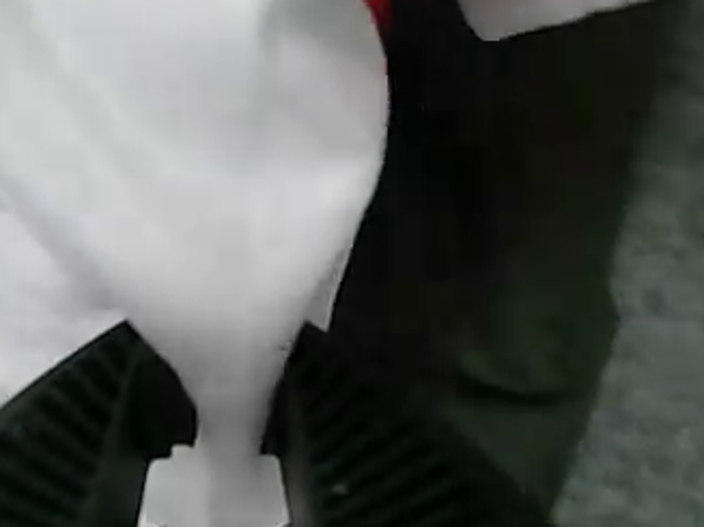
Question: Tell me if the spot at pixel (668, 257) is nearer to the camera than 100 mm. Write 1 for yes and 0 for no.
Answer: 0

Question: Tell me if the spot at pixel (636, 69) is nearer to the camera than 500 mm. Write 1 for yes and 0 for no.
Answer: 1

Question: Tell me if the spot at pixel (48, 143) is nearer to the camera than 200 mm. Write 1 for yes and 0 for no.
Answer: 1

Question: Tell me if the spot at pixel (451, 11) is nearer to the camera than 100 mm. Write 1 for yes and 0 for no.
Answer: 0

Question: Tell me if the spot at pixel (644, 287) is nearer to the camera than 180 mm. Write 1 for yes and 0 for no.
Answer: 0

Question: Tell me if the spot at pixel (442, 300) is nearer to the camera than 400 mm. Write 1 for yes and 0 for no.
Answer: 1

